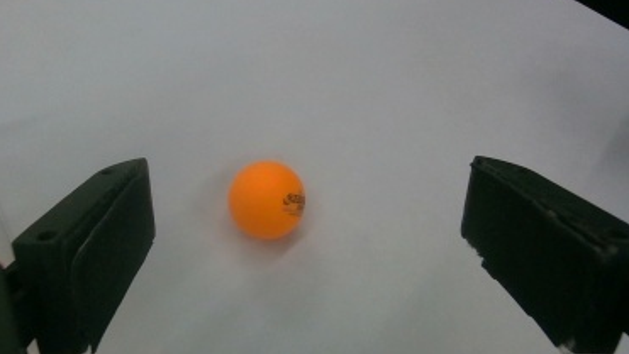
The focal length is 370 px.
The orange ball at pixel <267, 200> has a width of 3.7 centimeters.
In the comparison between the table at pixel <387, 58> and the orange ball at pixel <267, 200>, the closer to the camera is the orange ball.
